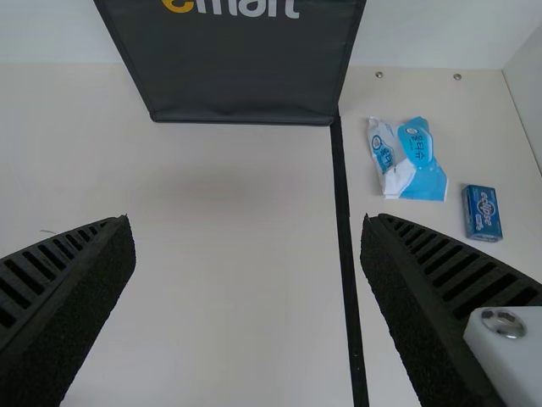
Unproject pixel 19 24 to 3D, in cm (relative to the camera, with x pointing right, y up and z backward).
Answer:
(-39.8, 28.1, -51.9)

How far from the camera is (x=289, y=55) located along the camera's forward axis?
41.7cm

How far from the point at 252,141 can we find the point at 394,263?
0.45m

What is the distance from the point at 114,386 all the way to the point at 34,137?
0.39 m

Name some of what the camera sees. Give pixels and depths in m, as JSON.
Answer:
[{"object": "small blue box", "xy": [483, 212], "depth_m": 0.456}, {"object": "blue-white packet", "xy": [409, 161], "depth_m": 0.440}, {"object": "black strip", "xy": [344, 236], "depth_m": 0.457}]

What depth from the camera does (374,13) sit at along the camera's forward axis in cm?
50.9

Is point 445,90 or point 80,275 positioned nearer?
point 80,275

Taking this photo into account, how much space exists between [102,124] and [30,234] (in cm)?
19.6

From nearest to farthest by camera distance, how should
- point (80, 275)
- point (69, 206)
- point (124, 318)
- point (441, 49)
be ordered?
point (80, 275) < point (124, 318) < point (69, 206) < point (441, 49)

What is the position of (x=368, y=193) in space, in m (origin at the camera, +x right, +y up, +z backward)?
(0.142, 0.014, -0.486)

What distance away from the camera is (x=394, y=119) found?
54.6cm

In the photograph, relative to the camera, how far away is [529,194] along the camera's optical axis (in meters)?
0.49

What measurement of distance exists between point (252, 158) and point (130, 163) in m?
0.18

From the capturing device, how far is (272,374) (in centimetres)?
38.3

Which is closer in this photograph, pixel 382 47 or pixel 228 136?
pixel 228 136

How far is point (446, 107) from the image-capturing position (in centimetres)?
56.0

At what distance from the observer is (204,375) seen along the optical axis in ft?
1.25

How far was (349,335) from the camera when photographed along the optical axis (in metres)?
0.40
